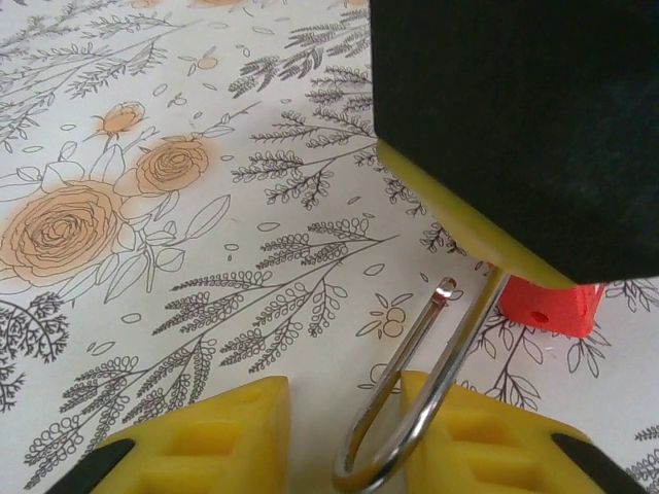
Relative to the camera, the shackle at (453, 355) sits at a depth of 8.1 cm.
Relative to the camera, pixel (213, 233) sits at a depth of 12.8 cm.
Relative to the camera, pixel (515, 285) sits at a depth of 9.6 cm.
